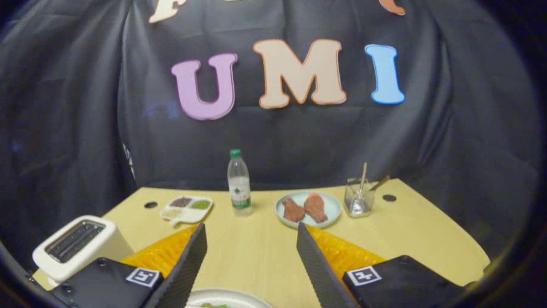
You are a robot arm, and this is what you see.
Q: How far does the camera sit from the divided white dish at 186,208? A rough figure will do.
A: about 59 cm
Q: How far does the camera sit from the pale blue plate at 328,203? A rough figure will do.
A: about 63 cm
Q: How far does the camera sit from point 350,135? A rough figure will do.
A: about 81 cm
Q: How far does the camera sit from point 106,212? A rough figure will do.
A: about 63 cm
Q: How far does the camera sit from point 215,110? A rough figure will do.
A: about 81 cm
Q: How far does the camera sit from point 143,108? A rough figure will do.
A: about 78 cm
